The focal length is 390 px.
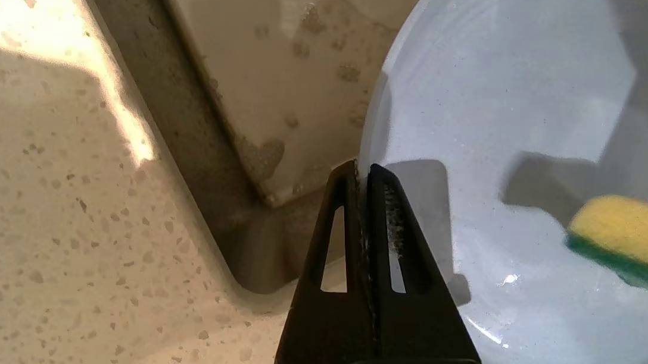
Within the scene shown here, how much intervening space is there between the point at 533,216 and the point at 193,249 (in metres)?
0.13

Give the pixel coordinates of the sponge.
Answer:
(635, 242)

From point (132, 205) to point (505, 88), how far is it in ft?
0.45

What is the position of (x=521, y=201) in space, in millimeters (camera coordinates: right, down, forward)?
(76, 8, 150)

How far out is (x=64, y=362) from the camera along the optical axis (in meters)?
0.13

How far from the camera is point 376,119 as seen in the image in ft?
0.40

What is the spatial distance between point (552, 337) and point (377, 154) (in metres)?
0.11

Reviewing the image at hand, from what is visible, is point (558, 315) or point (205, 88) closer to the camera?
point (558, 315)

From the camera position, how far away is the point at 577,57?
0.459 ft

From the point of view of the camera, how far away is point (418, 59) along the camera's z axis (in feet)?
0.40

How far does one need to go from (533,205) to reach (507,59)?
5.7cm

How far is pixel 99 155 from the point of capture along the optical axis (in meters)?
0.13

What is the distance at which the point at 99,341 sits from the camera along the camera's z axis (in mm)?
134

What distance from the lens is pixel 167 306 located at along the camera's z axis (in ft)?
0.45

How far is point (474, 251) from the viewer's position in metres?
0.15

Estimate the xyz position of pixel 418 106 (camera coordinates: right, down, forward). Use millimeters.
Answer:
(31, -25, 128)

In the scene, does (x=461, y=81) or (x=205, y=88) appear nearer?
(x=461, y=81)

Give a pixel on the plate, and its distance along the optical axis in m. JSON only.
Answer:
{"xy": [522, 93], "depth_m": 0.139}
